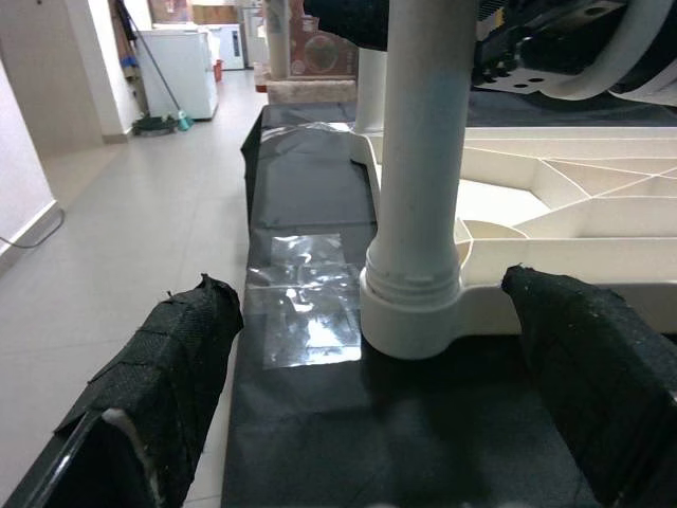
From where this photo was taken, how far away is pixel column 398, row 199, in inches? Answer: 8.2
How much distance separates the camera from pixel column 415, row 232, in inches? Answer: 8.3
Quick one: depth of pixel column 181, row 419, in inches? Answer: 2.8
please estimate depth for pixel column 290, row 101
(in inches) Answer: 44.5
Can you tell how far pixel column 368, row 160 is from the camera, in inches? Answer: 19.5
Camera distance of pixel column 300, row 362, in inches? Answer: 9.3
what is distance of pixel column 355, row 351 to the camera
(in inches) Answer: 9.6
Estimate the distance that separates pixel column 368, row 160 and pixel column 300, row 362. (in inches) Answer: 12.4
